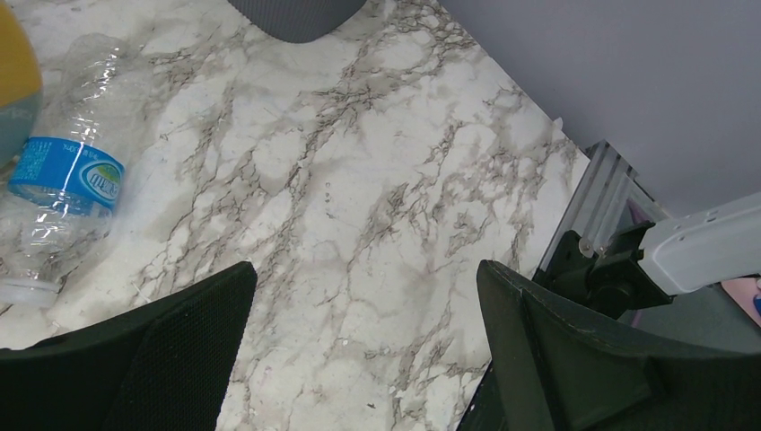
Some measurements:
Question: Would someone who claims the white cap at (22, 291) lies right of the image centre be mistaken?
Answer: yes

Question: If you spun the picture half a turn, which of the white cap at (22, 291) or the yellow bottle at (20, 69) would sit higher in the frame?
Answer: the white cap

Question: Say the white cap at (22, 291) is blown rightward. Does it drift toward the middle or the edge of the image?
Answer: the middle

